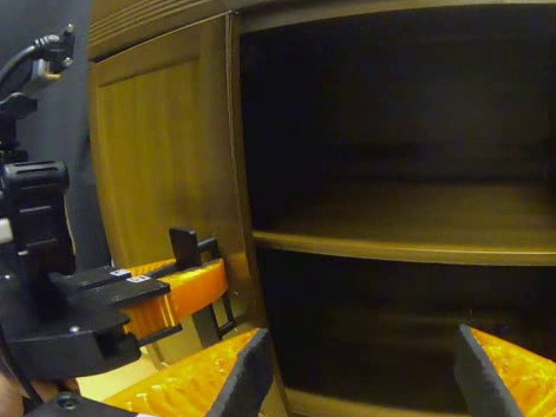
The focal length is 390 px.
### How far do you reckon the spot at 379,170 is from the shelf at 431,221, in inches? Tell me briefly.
Around 12.0 in.

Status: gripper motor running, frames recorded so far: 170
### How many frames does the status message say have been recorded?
The status message says 170 frames have been recorded.

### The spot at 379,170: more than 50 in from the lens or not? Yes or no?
no

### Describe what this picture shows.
A gripper with orange and black fingers is in front of an open wooden cabinet with empty-looking shelves, while another similar gripper on the left is by the cabinet's door.

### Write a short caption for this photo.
Two orange and black grippers at an open wooden cabinet.

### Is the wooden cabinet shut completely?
No, the cabinet is open and its inside can be seen.

